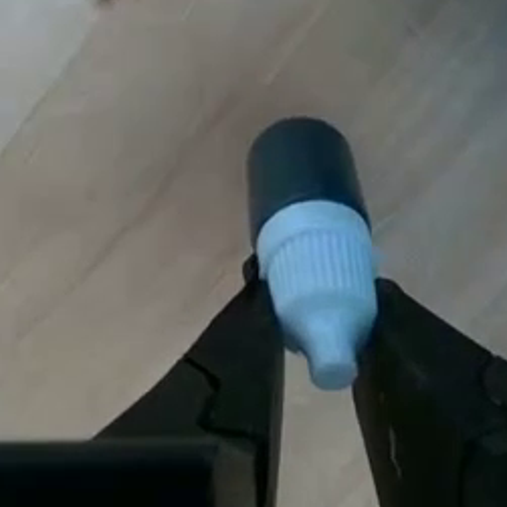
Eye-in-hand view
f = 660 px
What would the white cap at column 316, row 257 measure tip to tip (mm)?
about 27 millimetres
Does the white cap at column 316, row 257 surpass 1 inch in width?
no
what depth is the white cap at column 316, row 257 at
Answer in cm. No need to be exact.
about 9 centimetres
